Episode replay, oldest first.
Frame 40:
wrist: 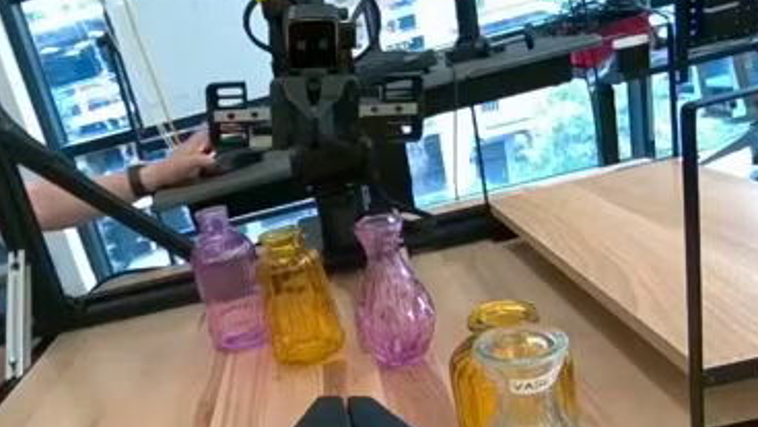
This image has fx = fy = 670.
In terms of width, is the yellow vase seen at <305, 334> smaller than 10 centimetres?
Yes.

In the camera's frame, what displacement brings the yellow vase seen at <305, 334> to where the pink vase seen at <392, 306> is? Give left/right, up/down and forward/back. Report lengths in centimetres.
Right by 6.3 centimetres, up by 2.4 centimetres, back by 5.0 centimetres.

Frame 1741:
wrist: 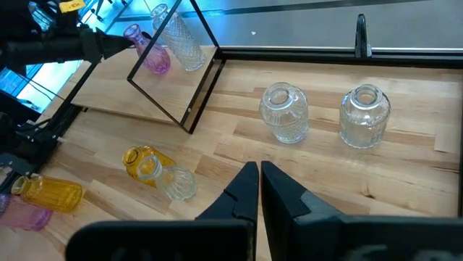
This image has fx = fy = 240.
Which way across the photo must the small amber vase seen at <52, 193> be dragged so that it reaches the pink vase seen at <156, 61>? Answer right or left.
Right.

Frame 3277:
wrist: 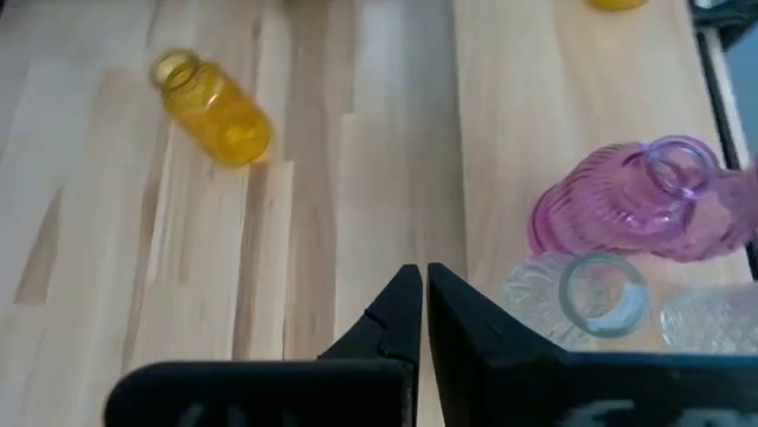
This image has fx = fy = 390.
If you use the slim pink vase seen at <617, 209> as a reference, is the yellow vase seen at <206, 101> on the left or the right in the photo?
Left.

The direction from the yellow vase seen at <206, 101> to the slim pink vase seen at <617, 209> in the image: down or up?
Down.

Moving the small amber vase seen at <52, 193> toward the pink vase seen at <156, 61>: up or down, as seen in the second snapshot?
Up.

